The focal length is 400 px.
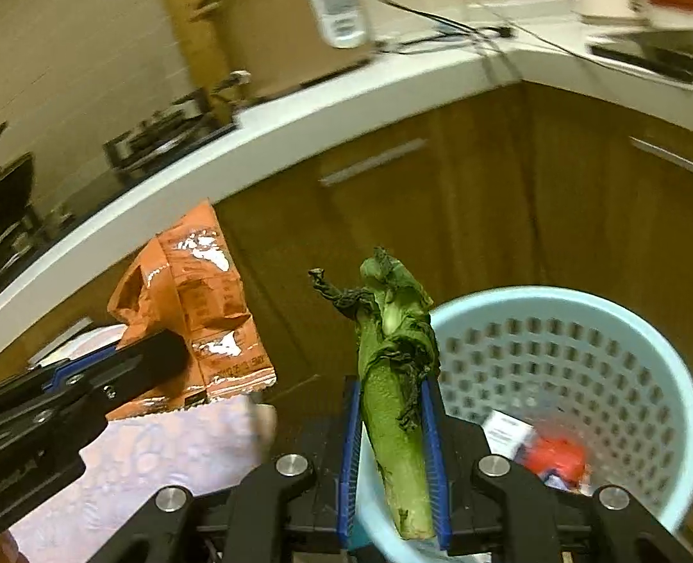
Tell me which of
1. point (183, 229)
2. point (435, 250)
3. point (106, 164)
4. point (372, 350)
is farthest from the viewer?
point (106, 164)

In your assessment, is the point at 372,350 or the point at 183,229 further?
the point at 183,229

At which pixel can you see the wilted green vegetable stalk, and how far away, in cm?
[395,373], 11.1 cm

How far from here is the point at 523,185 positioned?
0.558 m

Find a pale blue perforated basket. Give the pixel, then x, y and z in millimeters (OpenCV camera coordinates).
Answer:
(638,341), at (237, 48, 255)

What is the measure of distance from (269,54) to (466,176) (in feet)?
1.156

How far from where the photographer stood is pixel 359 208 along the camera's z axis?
51.5 centimetres

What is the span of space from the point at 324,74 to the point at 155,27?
549 mm

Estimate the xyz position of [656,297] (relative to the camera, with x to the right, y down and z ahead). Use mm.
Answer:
(408, 17, 406)

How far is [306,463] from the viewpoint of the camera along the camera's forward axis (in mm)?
78

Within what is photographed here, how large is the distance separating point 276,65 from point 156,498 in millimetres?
605

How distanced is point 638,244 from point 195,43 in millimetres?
948

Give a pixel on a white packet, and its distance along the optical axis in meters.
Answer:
(507,431), 0.386 meters

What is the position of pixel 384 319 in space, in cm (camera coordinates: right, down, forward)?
(1.2, 1.2, 12.2)

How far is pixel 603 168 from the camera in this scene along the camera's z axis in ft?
1.353

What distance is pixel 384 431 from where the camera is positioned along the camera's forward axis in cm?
10.2

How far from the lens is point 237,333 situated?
151 millimetres

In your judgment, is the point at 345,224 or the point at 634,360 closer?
the point at 634,360

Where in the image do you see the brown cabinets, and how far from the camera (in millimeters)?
(587, 213), 479 millimeters

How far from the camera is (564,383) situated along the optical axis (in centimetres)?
36.0

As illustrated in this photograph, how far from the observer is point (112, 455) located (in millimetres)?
275
